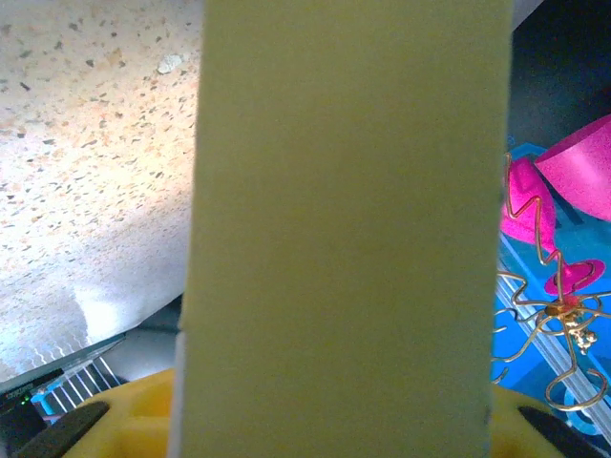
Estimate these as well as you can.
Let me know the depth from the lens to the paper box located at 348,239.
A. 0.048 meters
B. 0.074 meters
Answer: A
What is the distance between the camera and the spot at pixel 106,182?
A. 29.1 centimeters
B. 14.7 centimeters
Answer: B
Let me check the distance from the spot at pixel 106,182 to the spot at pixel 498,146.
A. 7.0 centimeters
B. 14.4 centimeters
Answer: B
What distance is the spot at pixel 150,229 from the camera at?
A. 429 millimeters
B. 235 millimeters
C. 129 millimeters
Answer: B
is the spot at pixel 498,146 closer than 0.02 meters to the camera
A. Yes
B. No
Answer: B
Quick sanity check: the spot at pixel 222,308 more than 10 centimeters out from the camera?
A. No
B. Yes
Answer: A
